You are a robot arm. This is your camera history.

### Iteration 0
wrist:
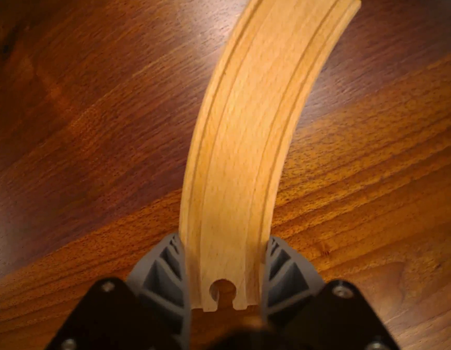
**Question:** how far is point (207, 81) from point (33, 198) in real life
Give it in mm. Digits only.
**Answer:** 123

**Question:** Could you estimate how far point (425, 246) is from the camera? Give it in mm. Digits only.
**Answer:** 130

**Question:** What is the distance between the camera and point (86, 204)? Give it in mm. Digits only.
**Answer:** 137


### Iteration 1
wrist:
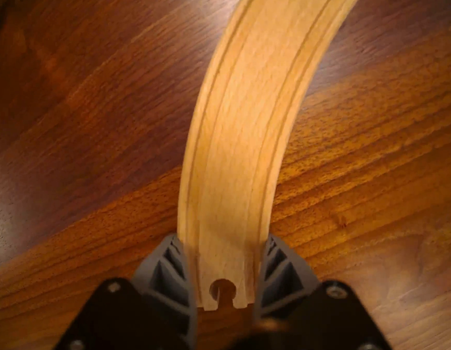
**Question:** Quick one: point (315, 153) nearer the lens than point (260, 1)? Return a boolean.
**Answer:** false

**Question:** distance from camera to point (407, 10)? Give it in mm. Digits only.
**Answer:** 102

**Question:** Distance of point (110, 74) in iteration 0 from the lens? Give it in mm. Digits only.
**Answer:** 128


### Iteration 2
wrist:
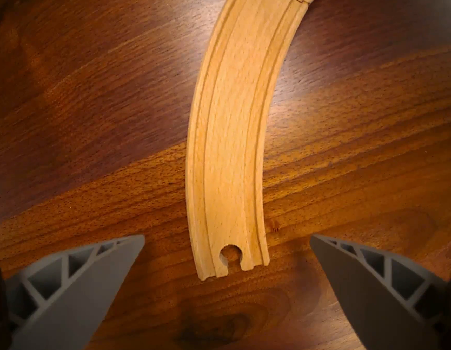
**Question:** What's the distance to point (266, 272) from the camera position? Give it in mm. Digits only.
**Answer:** 148

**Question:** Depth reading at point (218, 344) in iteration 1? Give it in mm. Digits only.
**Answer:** 149

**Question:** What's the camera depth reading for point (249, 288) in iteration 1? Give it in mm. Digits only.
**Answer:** 120

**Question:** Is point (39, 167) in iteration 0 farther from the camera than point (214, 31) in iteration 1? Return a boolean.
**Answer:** true

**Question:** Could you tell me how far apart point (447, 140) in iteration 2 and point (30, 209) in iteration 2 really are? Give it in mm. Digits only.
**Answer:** 266

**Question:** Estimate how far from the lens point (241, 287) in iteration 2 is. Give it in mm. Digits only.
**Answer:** 149

